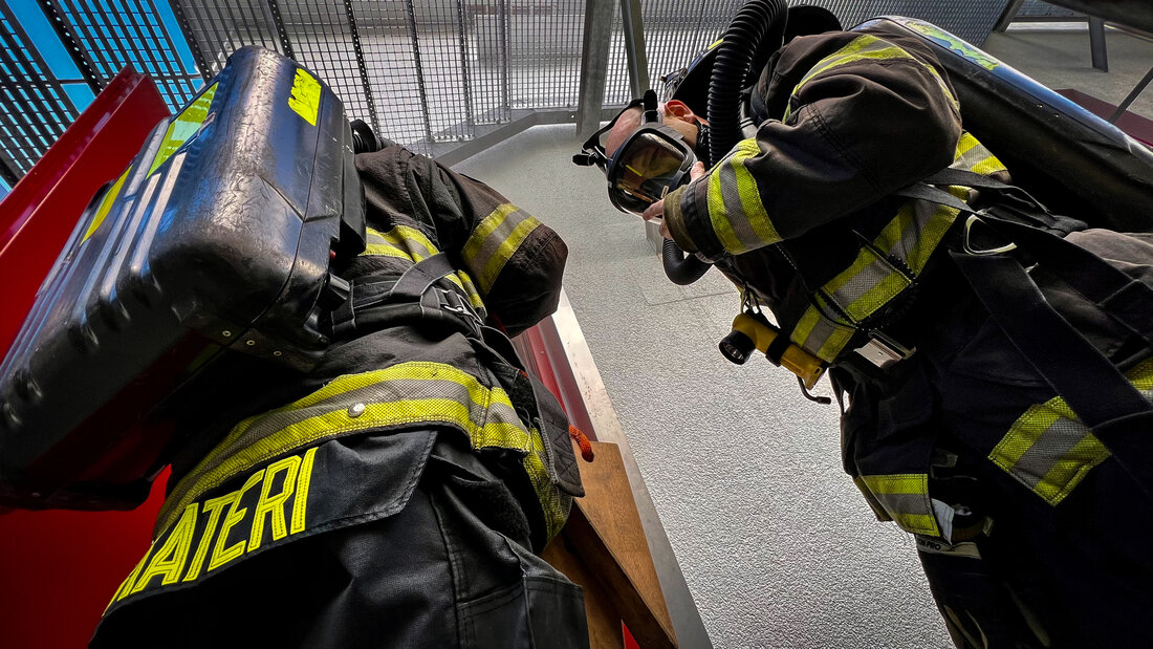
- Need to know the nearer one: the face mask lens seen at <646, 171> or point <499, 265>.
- point <499, 265>
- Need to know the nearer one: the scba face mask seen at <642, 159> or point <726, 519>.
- the scba face mask seen at <642, 159>
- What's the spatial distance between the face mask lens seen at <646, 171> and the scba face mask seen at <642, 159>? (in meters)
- 0.022 meters
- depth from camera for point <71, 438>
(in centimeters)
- 62.6 centimeters
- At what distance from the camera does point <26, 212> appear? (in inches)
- 37.9 inches
